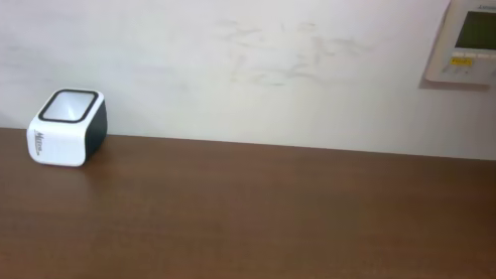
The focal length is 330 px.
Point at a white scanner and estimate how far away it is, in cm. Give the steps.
Location: (67, 127)
Endpoints: (29, 124), (106, 130)
Span in the image = √((106 − 29)² + (130 − 124)²) = 77 px
True span ≈ 12.0 cm
Distance from the camera = focal length × true span ÷ span in the image = 330 × 12.0 ÷ 77 = 51.4 cm
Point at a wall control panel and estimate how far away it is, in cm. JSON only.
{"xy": [486, 40], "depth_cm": 53.3}
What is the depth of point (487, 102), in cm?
58.9
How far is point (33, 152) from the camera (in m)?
0.498
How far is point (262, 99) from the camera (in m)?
0.596
